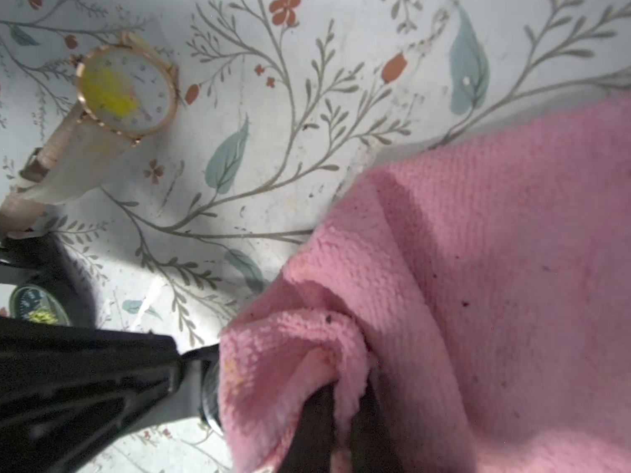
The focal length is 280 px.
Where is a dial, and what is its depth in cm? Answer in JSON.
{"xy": [127, 92], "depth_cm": 10.9}
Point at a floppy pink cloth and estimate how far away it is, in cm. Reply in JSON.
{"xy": [534, 268], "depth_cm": 8.3}
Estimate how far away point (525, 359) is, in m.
0.08
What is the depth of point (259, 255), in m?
0.12
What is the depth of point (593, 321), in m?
0.08
